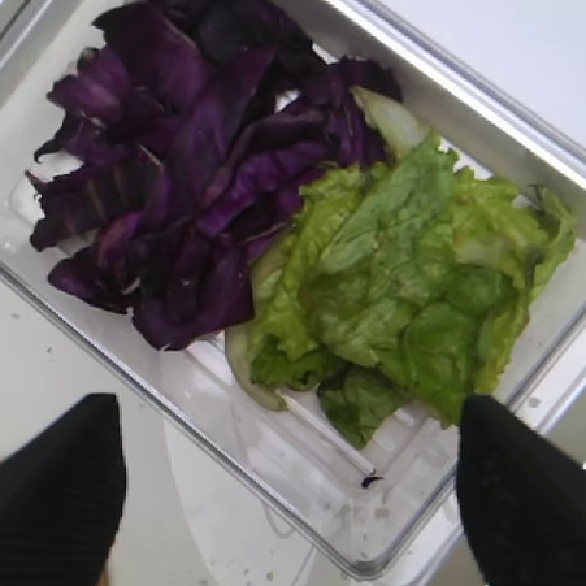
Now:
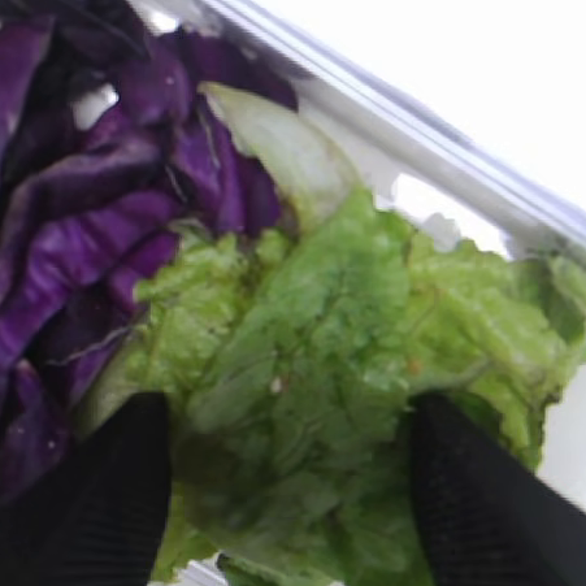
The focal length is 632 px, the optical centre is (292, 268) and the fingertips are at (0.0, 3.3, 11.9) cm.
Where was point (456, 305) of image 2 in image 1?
[485, 211]
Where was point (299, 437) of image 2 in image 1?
[386, 277]
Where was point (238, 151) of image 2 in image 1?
[367, 124]
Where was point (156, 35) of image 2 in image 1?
[327, 63]
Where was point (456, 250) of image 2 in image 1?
[487, 180]
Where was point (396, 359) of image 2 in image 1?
[448, 228]
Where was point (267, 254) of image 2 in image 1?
[376, 173]
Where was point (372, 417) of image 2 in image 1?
[430, 266]
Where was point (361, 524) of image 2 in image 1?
[417, 349]
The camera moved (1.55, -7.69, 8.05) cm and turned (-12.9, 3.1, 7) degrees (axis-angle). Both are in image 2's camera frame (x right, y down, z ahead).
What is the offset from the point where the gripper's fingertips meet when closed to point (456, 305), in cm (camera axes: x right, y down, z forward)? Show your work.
In image 1: (485, 211)
Lens distortion: small
With the camera's turn undone = (485, 211) rotated by (12.9, -3.1, -7) degrees = (439, 42)
Disparity in y = 42 − 305 = -263 px
Pixels from centre = 42 − 268 = -226 px
Depth = (focal length × move down − pixels from centre × move ahead) ÷ disparity = (632 × (-7.69) − (-226) × 8.05) ÷ (-263) = (-4860.08 − (-1819.3)) ÷ (-263) = -3040.78 ÷ (-263) = 11.6 cm
Right of the camera = (x − centre x) × depth ÷ focal length = (456 − 292) × 11.6 ÷ 632 = 3.0 cm
Down from the camera = (y − centre y) × depth ÷ focal length = (305 − 268) × 11.6 ÷ 632 = 0.7 cm
Offset = (right, down, depth) − fingertips = (3.0, 0.7, 11.6) − (0.0, 3.3, 11.9) = (3.0, -2.6, -0.3) cm
Between the fingers? no
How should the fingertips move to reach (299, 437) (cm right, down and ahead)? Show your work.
In image 1: (386, 277)
Lens distortion: small
With the camera's turn undone = (386, 277) rotated by (12.9, -3.1, -7) degrees = (345, 124)
Disparity in y = 124 − 437 = -313 px
Pixels from centre = 124 − 268 = -144 px
Depth = (focal length × move down − pixels from centre × move ahead) ÷ disparity = (632 × (-7.69) − (-144) × 8.05) ÷ (-313) = (-4860.08 − (-1159.2)) ÷ (-313) = -3700.88 ÷ (-313) = 11.8 cm
Right of the camera = (x − centre x) × depth ÷ focal length = (299 − 292) × 11.8 ÷ 632 = 0.1 cm
Down from the camera = (y − centre y) × depth ÷ focal length = (437 − 268) × 11.8 ÷ 632 = 3.2 cm
Offset = (right, down, depth) − fingertips = (0.1, 3.2, 11.8) − (0.0, 3.3, 11.9) = (0.1, -0.1, -0.1) cm
Between the fingers? yes
